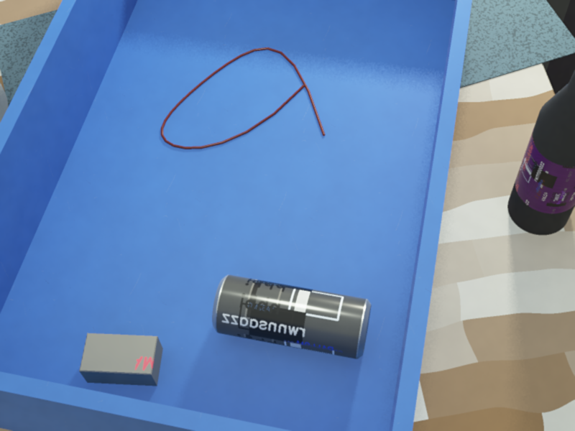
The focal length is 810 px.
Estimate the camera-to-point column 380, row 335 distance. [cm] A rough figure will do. 73 cm
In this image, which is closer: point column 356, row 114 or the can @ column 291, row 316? the can @ column 291, row 316
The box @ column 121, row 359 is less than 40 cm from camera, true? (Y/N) N
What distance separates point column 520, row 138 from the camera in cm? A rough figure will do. 85 cm
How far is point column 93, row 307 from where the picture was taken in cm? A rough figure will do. 76 cm
